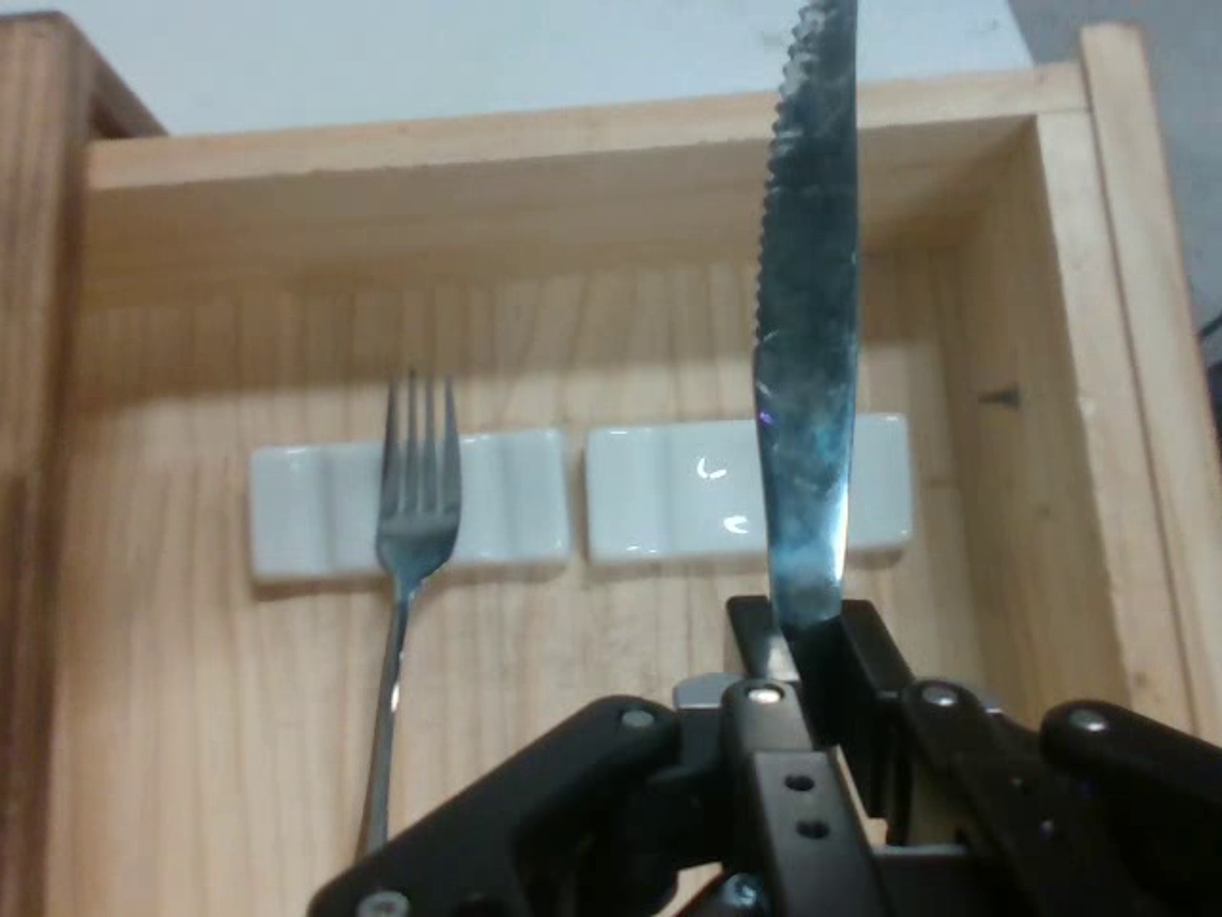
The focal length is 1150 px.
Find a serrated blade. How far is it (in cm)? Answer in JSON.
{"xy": [808, 247], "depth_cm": 17.1}
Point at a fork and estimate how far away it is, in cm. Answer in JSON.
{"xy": [422, 495], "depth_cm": 38.2}
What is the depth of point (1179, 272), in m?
0.315
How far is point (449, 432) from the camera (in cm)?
38.5
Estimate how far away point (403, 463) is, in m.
0.384
